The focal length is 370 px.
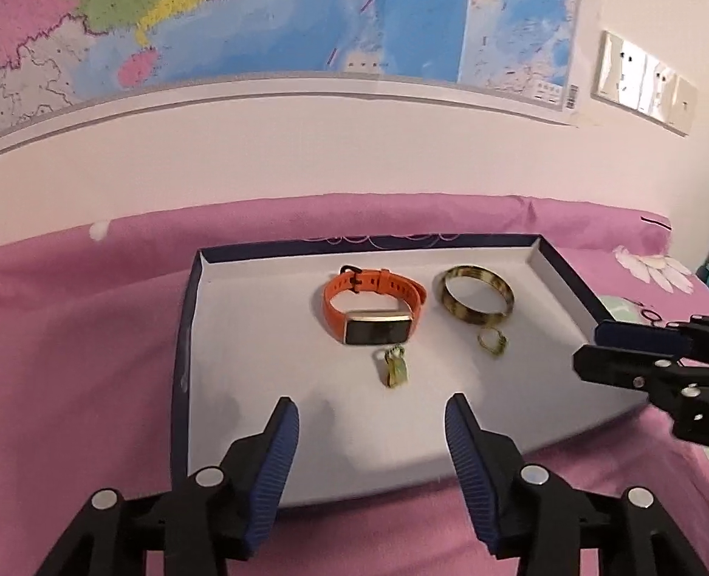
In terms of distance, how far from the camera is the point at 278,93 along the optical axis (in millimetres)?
275

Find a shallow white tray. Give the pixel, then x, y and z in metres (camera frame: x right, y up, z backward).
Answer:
[246,380], at (-0.064, -0.054, -0.209)

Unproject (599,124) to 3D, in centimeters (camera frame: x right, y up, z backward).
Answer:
(29.1, 20.3, -34.9)

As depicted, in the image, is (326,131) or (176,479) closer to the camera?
(176,479)

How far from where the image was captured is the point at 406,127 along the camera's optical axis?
318 mm

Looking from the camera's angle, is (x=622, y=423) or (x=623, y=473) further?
(x=622, y=423)

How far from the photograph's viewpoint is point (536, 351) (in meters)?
0.24

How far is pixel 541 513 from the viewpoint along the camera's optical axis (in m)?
0.06

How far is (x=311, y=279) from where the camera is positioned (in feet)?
0.92

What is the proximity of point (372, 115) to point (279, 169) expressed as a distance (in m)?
0.10

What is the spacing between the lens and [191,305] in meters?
0.22

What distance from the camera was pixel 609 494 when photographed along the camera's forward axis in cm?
15.7

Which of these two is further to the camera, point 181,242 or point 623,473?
point 181,242

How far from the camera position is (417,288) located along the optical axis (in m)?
0.26

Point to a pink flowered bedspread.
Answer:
(33,404)

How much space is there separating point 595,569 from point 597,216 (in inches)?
16.58

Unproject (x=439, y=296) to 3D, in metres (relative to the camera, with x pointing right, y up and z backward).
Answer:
(0.065, -0.006, -0.280)

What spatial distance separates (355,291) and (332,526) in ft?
0.54
